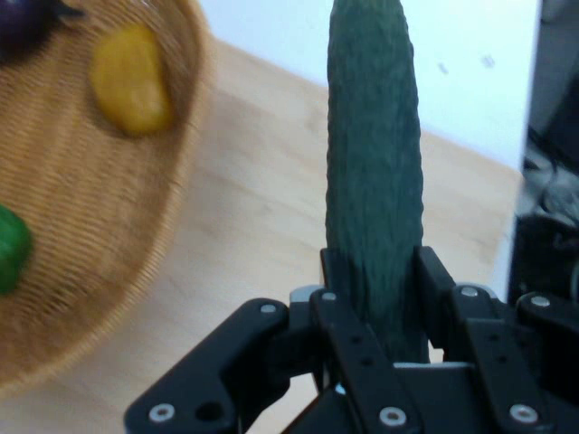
- What's the distance from my viewpoint to the basket at (100, 271)? A rough figure will do. Reply in plain English.
- The basket at (100, 271) appears at a camera distance of 41 cm.
- Checking: how far is the cucumber at (376, 180) from my camera right now? A rough figure will do. Reply in plain English.
- Relative to the camera, the cucumber at (376, 180) sits at a depth of 19 cm.
- please estimate depth for the green pepper at (12, 250)
A rough figure will do. Reply in plain English.
- The estimated depth of the green pepper at (12, 250) from the camera is 37 cm.
